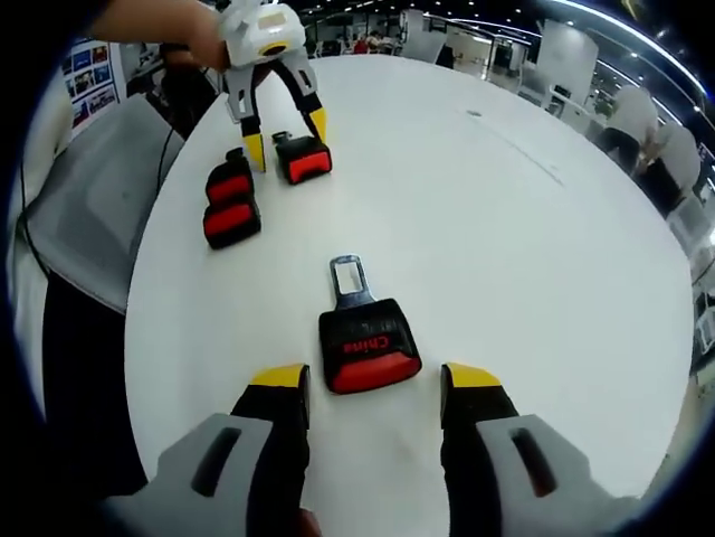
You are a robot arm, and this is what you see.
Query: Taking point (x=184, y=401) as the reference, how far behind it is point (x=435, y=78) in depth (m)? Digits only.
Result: 0.423
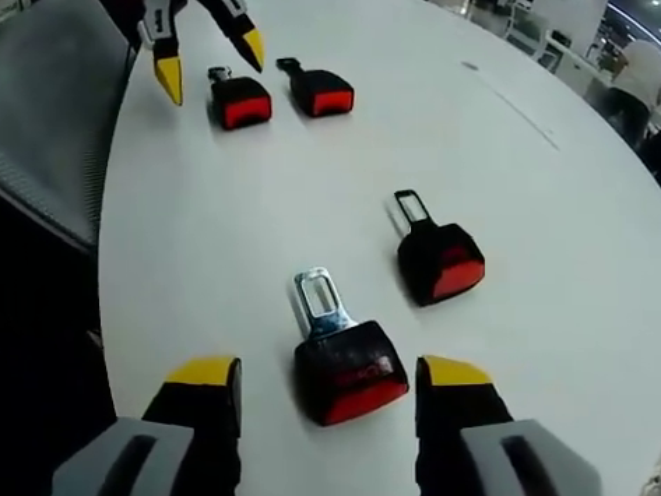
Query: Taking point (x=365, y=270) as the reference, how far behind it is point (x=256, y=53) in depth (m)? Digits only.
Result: 0.041
